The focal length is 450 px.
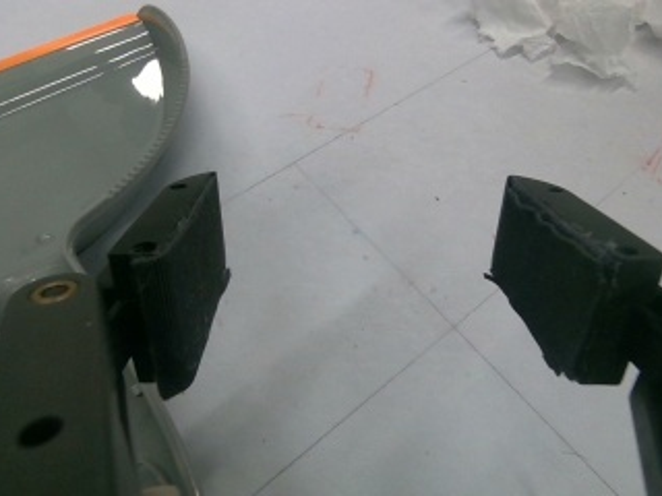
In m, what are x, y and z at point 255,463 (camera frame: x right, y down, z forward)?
(-0.022, 0.062, 0.127)

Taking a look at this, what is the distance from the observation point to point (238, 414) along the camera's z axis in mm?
135

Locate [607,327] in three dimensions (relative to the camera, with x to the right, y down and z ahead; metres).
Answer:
(0.047, 0.014, 0.076)

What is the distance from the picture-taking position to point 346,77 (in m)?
0.21

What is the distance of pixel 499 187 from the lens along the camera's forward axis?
0.18 m

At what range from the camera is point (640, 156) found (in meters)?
0.19

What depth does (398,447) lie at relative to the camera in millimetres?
130

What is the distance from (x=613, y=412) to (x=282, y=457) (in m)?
0.10

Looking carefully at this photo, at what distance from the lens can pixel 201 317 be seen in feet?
0.31

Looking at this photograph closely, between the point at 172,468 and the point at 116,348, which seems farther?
the point at 172,468

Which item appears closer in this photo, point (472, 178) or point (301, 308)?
point (301, 308)

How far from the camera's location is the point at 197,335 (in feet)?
0.30

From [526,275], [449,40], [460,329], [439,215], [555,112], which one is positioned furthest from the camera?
[449,40]

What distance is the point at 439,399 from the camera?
13.7 centimetres

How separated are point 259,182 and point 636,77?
0.609 ft

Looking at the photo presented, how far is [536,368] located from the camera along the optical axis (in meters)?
0.14

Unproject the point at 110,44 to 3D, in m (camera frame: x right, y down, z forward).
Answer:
(-0.109, -0.101, 0.219)

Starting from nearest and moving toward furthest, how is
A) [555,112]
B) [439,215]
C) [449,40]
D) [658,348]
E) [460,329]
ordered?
[658,348], [460,329], [439,215], [555,112], [449,40]

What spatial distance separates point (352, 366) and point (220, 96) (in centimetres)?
14.0

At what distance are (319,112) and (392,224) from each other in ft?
0.22

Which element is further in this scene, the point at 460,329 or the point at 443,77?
the point at 443,77

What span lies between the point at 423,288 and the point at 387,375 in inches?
1.32
